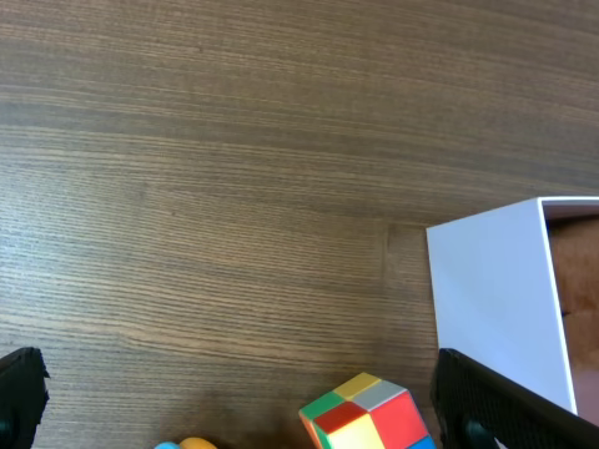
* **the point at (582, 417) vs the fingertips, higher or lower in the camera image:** lower
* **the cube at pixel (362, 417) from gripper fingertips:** 14 centimeters
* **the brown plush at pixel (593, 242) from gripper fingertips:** 22 centimeters
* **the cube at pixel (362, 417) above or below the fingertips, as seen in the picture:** below
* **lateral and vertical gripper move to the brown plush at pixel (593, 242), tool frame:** 19 centimeters right / 3 centimeters down
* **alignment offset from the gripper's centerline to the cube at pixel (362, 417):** 6 centimeters right / 10 centimeters down
